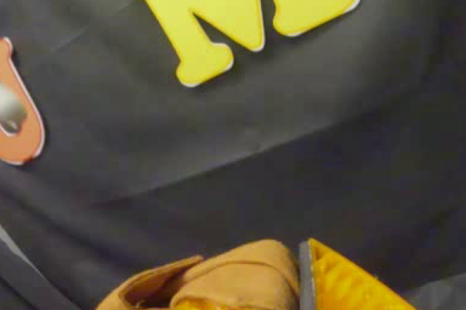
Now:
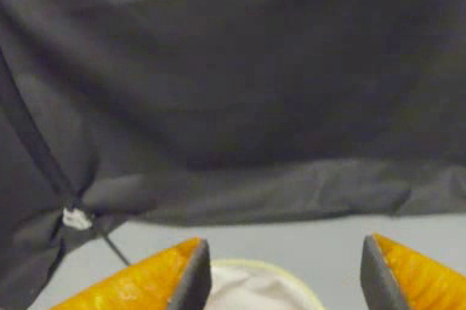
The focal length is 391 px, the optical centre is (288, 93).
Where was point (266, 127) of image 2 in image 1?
hidden
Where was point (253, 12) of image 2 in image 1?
[297, 170]
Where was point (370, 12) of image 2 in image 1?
[445, 125]
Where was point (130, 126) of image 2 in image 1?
hidden
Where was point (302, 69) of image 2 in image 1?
[384, 215]
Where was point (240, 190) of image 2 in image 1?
out of view
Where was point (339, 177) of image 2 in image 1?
[465, 298]
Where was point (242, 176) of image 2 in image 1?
out of view
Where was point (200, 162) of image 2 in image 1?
out of view
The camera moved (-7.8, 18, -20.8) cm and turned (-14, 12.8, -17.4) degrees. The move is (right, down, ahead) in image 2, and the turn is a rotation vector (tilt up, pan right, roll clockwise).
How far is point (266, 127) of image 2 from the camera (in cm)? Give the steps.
Match in image 1: hidden, so can't triangulate
Depth ≈ 111.6 cm
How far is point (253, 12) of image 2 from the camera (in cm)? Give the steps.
Match in image 1: (297, 170)
Lens distortion: too large to triangulate
Depth ≈ 90.7 cm
